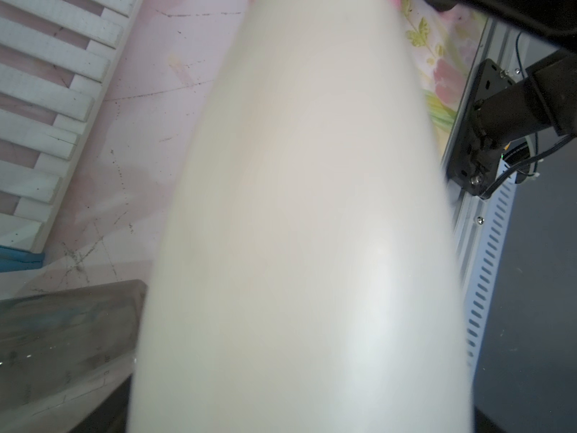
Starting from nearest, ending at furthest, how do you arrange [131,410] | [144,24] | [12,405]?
[131,410] < [12,405] < [144,24]

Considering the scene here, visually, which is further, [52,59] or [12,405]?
[52,59]

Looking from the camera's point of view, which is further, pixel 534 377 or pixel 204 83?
pixel 534 377

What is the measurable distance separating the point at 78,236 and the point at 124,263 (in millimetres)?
39

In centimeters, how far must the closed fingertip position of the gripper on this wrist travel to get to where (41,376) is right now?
12.3

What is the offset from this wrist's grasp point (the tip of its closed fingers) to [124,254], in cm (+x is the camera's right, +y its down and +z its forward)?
(-13.3, -1.9, 10.0)

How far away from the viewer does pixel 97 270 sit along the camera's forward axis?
0.19 metres

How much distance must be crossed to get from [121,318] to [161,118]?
16.0 centimetres

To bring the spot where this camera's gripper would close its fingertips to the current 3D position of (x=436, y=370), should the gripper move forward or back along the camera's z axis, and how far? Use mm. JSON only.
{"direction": "back", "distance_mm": 45}

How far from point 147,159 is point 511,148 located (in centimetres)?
47.9

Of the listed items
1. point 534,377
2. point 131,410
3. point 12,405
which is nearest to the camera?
point 131,410

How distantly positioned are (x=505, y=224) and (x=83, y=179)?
19.51 inches

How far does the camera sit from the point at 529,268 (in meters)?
0.35

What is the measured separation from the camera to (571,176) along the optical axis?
1.339ft

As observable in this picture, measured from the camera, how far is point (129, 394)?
0.220 feet

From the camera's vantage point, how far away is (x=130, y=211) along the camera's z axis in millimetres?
201

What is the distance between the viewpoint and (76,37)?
188 millimetres

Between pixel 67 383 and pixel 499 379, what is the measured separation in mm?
434

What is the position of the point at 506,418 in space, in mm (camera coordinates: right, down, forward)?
(267, 232, 309)

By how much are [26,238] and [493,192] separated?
1.593ft

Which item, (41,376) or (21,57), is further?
(21,57)

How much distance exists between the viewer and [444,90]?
1.119 ft

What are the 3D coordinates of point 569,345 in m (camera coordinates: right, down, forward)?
(0.402, 0.173, 0.360)

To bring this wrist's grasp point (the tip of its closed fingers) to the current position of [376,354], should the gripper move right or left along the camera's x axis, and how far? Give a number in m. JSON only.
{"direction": "right", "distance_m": 0.018}

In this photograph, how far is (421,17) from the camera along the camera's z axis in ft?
1.12

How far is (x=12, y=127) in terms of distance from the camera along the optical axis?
0.17m

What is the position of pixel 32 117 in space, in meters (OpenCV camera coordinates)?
(-0.189, -0.069, 0.174)
